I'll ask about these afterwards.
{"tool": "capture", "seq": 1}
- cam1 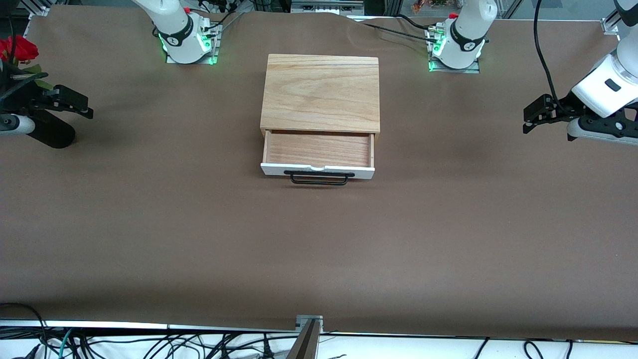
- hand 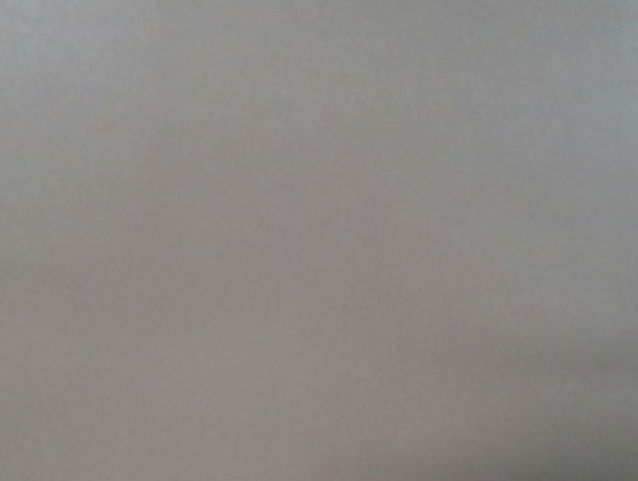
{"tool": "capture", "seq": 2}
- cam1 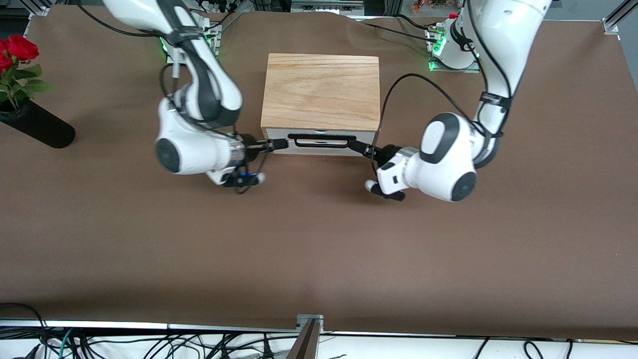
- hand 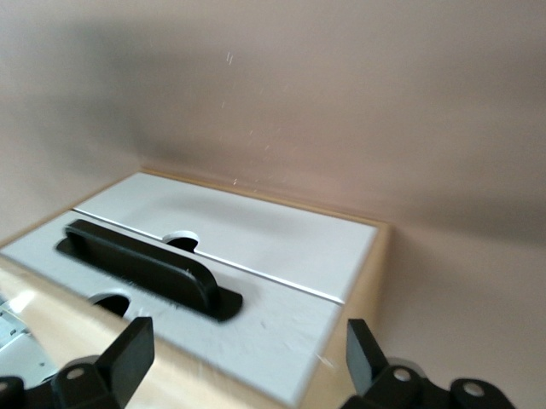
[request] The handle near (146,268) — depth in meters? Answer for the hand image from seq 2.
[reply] 0.265m
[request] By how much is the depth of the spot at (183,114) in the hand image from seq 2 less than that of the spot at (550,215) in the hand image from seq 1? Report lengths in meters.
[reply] 0.198m
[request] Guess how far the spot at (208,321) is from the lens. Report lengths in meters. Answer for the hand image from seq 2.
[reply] 0.233m
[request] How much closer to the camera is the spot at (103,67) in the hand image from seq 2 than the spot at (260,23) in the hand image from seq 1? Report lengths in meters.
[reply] 0.149m
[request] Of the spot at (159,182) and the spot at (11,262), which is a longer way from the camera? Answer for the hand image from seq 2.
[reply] The spot at (159,182)
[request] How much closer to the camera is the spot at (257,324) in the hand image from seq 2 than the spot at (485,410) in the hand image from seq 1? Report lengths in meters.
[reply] 0.355m
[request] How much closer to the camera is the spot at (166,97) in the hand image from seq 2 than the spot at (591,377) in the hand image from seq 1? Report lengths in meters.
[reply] 0.216m
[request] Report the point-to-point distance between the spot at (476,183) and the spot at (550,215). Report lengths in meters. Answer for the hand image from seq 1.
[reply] 0.053m
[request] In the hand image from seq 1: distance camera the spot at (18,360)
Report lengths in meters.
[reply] 0.561m
